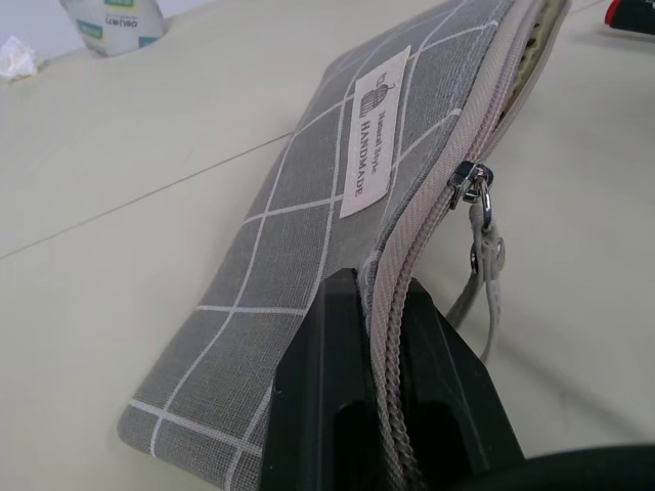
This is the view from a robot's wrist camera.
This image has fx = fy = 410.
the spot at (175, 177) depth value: 26.4 centimetres
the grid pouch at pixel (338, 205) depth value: 13.3 centimetres
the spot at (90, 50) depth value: 48.4 centimetres
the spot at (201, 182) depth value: 25.6 centimetres
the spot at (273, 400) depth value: 6.0 centimetres
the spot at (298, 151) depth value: 18.0 centimetres
